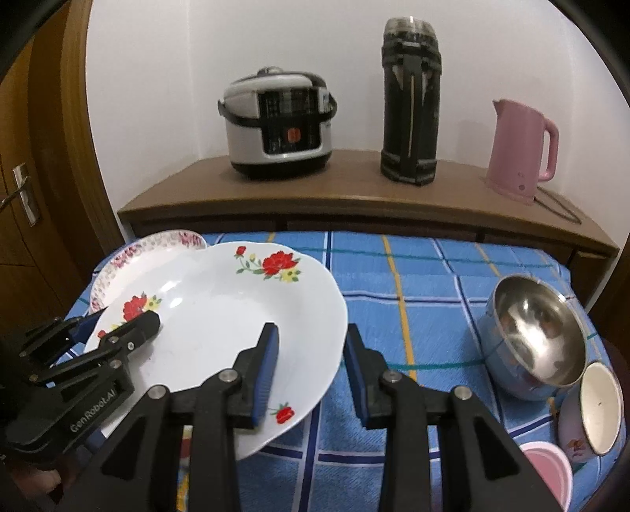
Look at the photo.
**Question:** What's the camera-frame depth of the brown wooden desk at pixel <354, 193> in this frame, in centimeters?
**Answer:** 34.9

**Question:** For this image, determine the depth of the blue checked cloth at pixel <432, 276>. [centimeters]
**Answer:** 25.6

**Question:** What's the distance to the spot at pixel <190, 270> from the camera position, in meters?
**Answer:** 0.181

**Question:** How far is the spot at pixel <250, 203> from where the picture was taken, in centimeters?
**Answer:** 35.8

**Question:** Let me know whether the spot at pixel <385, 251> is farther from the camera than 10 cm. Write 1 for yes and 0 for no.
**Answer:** 1

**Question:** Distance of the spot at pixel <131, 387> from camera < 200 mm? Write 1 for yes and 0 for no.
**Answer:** 1

